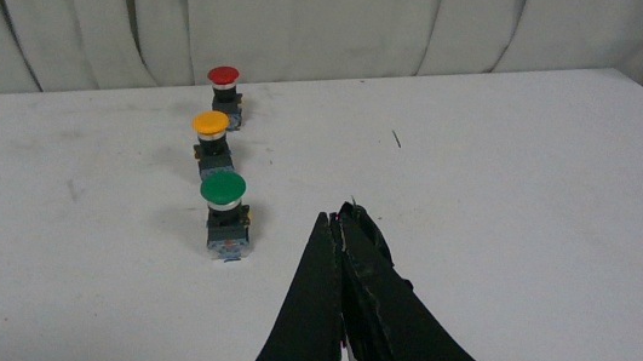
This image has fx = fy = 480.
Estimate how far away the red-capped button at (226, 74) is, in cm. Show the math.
Real span ≈ 3.8 cm
Edge pixels: (207, 77), (238, 73)
Apparent span = √((238 − 207)² + (77 − 73)²) = 31 px
Depth = focal length × real span / apparent span = 480 × 3.8 / 31 = 58.8 cm
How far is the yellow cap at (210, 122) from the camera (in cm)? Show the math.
Real span ≈ 3.6 cm
Edge pixels: (193, 122), (228, 122)
Apparent span = 228 − 193 = 35 px
Depth = focal length × real span / apparent span = 480 × 3.6 / 35 = 49.4 cm
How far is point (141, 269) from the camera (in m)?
0.43
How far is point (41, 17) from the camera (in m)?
0.63
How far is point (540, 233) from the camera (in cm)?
45.1
